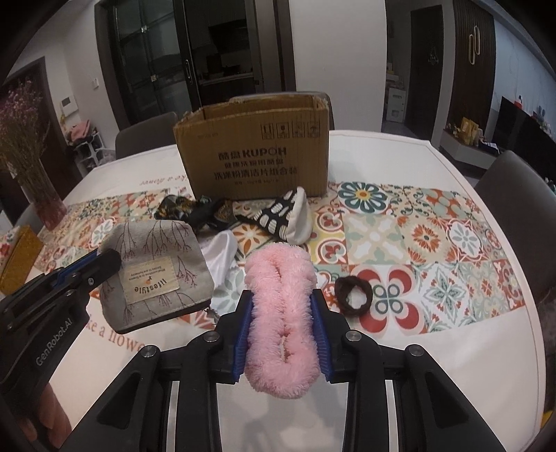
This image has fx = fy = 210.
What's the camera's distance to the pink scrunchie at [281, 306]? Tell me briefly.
Somewhere near 103 mm.
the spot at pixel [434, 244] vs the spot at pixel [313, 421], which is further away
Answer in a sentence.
The spot at pixel [434, 244] sits farther back.
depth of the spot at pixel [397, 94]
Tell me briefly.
Somewhere near 2409 mm.
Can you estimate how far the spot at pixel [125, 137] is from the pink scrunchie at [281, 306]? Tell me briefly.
About 986 mm, straight-line.
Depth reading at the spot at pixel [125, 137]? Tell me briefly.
Close to 658 mm.
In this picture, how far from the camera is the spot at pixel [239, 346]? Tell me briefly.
Close to 77 mm.
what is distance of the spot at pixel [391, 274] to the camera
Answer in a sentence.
It's 245 mm away.
